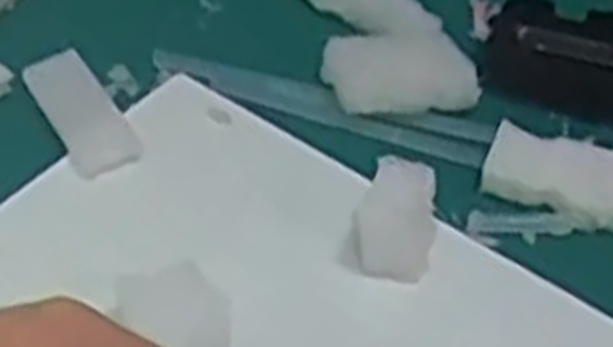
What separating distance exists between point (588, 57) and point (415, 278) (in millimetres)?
176

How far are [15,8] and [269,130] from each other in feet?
0.501

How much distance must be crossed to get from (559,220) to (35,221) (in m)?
0.216

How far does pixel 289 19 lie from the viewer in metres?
0.642

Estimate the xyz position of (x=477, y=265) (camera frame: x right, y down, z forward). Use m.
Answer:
(0.067, 0.036, 0.519)

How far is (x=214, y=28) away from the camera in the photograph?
2.091 ft

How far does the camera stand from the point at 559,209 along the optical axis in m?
0.557

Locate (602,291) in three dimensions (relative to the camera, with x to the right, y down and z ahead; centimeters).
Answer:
(12.4, 4.9, 55.7)

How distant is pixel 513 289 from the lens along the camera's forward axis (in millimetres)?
512

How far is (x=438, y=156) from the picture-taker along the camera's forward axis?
58.5 cm

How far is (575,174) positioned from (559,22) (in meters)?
0.103

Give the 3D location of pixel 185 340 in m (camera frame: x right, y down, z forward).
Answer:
(-0.045, 0.061, 0.485)

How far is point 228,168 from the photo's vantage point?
0.558 metres

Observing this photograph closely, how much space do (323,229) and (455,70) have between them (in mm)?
112

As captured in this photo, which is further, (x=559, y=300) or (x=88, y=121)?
(x=88, y=121)

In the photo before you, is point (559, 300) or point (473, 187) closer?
point (559, 300)

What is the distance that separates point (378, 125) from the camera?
587 mm

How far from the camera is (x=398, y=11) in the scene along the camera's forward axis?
24.64 inches

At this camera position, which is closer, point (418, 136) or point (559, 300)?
point (559, 300)

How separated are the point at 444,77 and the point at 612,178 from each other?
0.090m

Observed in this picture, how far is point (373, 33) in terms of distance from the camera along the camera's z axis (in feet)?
2.035
